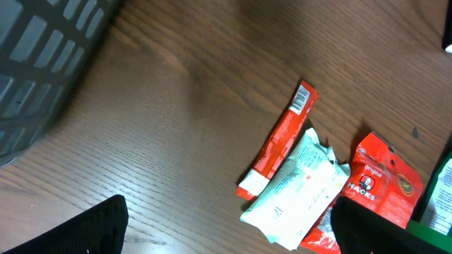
Q: If the end effector travels 3.4 inches straight along where it's pointed, does it stop short of the red snack pouch @ column 278, row 144? Yes or no?
A: Yes
Q: What is the lateral distance, with direction, from the gripper tips to the red snack pouch @ column 278, row 144?
A: 2.4 inches to the right
